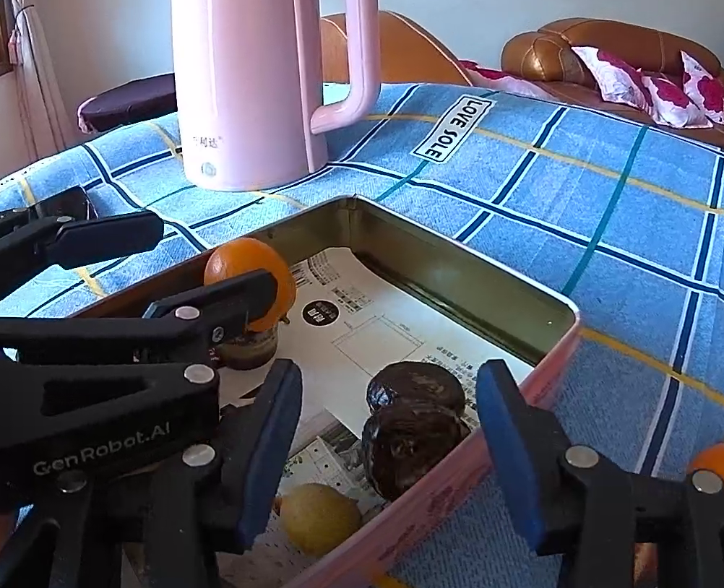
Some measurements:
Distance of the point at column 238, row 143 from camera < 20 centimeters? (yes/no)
No
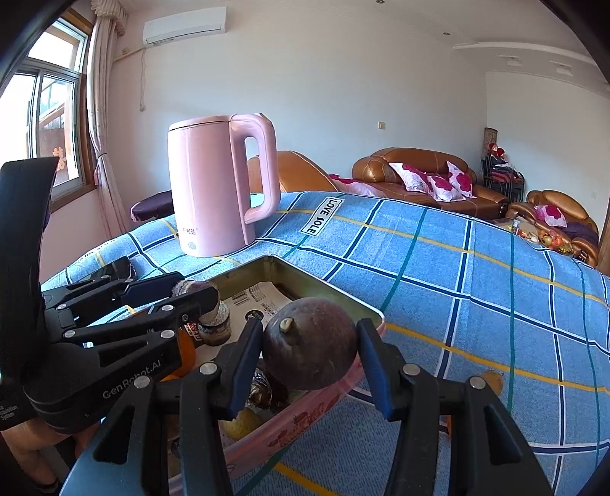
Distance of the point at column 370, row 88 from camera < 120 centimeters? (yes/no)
No
